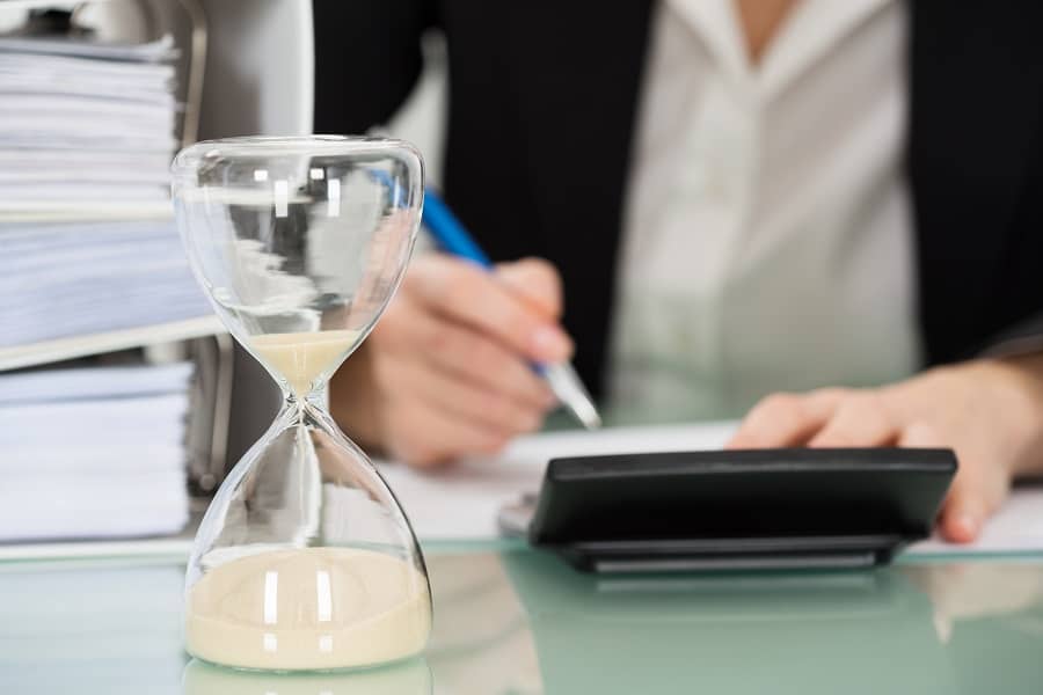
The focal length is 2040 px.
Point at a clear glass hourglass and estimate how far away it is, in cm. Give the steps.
Location: (303, 474)
Edge pixels: (298, 140), (307, 668)
Size in pixels = sqrt((307 - 298)^2 + (668 - 140)^2) = 528 px
Actual size: about 13.3 cm
Depth = focal length * actual size / size in pixels = 2040 * 13.3 / 528 = 51.4 cm
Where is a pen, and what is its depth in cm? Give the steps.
Location: (474, 253)
Edge pixels: (425, 190), (597, 426)
Size in pixels = sqrt((597 - 425)^2 + (426 - 190)^2) = 292 px
Actual size: about 11.7 cm
Depth = focal length * actual size / size in pixels = 2040 * 11.7 / 292 = 81.7 cm
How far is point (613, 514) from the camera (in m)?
0.593
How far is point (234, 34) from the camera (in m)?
0.659
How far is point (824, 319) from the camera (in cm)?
109.0
